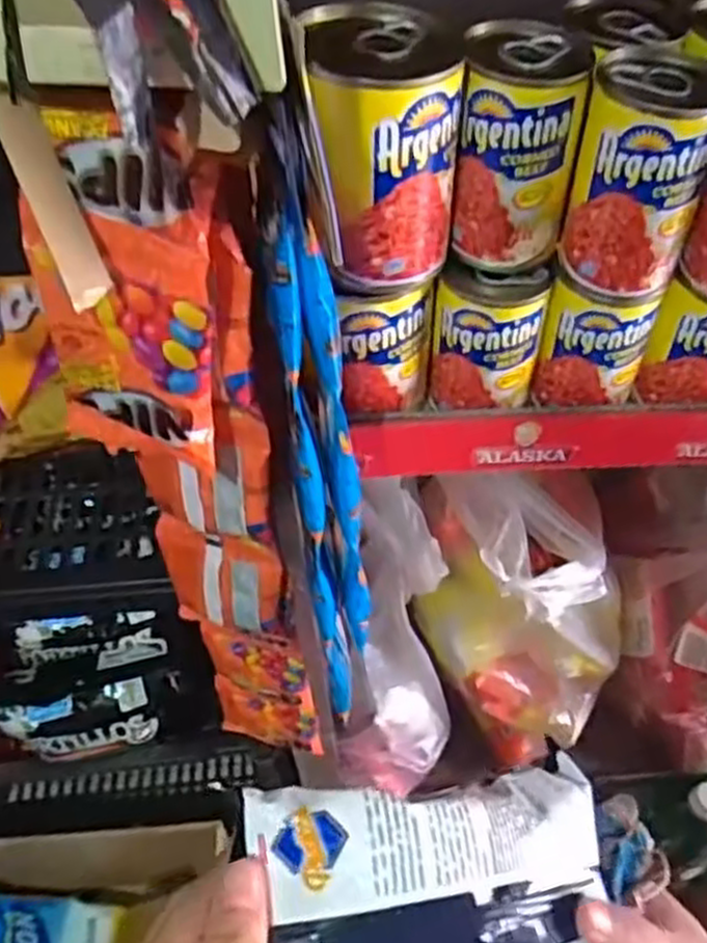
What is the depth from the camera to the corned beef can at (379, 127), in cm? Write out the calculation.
Edge pixels: (375, 1), (397, 287)
Real size across the view ≈ 11.5 cm
Size in pixels = √((397 - 375)² + (287 - 1)²) = 287 px
Focal length ≈ 790 px
Depth = focal length · real size / size in pixels = 790 · 11.5 / 287 = 31.7 cm
